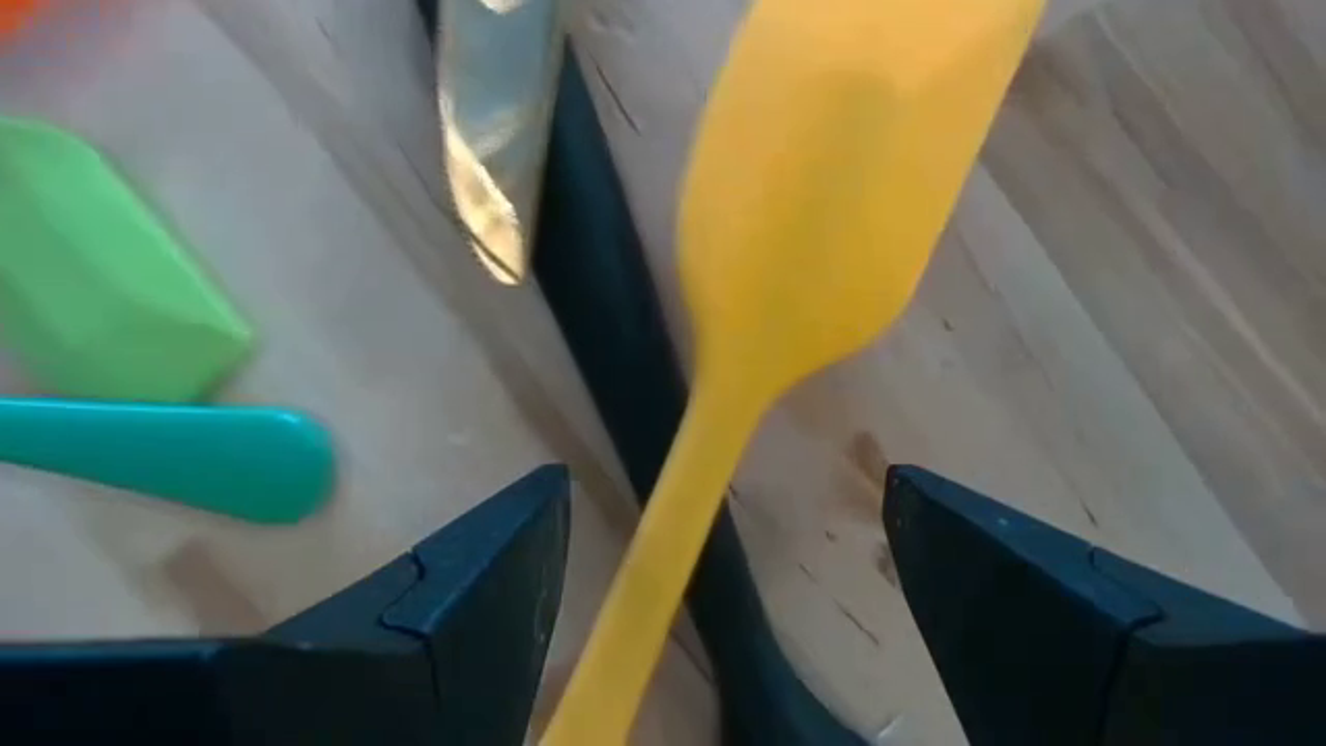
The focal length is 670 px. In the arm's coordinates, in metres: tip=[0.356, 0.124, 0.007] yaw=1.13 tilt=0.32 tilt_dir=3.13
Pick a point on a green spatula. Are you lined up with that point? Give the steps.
Green spatula: pixel (102, 291)
Spot straight below the gripper: (743, 472)
Gap right in the picture ≈ -0.120 m
Gap up in the picture ≈ 0.033 m
Picture right, in the arm's axes = (cos(yaw), sin(yaw)) = (cos(1.13), sin(1.13)) = (0.427, 0.904)
Picture up, in the arm's axes = (-sin(yaw), cos(yaw)) = (-0.904, 0.427)
Move = gap right × picture right + gap up × picture up = -0.120 × (0.427, 0.904) + 0.033 × (-0.904, 0.427) = (-0.081, -0.094) m
Target = tip + move = (0.356, 0.124) + (-0.081, -0.094) = (0.275, 0.030) m
Distance to move = √((-0.081)² + (-0.094)²) = 0.124 m
Lined up (within 0.02 m)? 0.124 ≥ 0.02, so no
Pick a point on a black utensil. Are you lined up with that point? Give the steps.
Black utensil: pixel (601, 291)
Spot straight below the gripper: (743, 472)
Gap right in the picture ≈ -0.026 m
Gap up in the picture ≈ 0.032 m
Picture right, in the arm's axes = (cos(yaw), sin(yaw)) = (cos(1.13), sin(1.13)) = (0.427, 0.904)
Picture up, in the arm's axes = (-sin(yaw), cos(yaw)) = (-0.904, 0.427)
Move = gap right × picture right + gap up × picture up = -0.026 × (0.427, 0.904) + 0.032 × (-0.904, 0.427) = (-0.040, -0.010) m
Target = tip + move = (0.356, 0.124) + (-0.040, -0.010) = (0.316, 0.114) m
Distance to move = √((-0.040)² + (-0.010)²) = 0.041 m
Lined up (within 0.02 m)? 0.041 ≥ 0.02, so no
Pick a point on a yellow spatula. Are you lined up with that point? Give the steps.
Yellow spatula: pixel (829, 187)
Spot straight below the gripper: (743, 472)
Gap right in the picture ≈ 0.014 m
Gap up in the picture ≈ 0.046 m
Picture right, in the arm's axes = (cos(yaw), sin(yaw)) = (cos(1.13), sin(1.13)) = (0.427, 0.904)
Picture up, in the arm's axes = (-sin(yaw), cos(yaw)) = (-0.904, 0.427)
Move = gap right × picture right + gap up × picture up = 0.014 × (0.427, 0.904) + 0.046 × (-0.904, 0.427) = (-0.036, 0.032) m
Target = tip + move = (0.356, 0.124) + (-0.036, 0.032) = (0.320, 0.156) m
Distance to move = √((-0.036)² + 0.032²) = 0.048 m
Lined up (within 0.02 m)? 0.048 ≥ 0.02, so no
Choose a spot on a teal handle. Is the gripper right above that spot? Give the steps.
Teal handle: pixel (166, 450)
Spot straight below the gripper: (743, 472)
Gap right in the picture ≈ -0.110 m
Gap up in the picture ≈ 0.002 m
Picture right, in the arm's axes = (cos(yaw), sin(yaw)) = (cos(1.13), sin(1.13)) = (0.427, 0.904)
Picture up, in the arm's axes = (-sin(yaw), cos(yaw)) = (-0.904, 0.427)
Move = gap right × picture right + gap up × picture up = -0.110 × (0.427, 0.904) + 0.002 × (-0.904, 0.427) = (-0.049, -0.099) m
Target = tip + move = (0.356, 0.124) + (-0.049, -0.099) = (0.307, 0.025) m
Distance to move = √((-0.049)² + (-0.099)²) = 0.110 m
Lined up (within 0.02 m)? 0.110 ≥ 0.02, so no
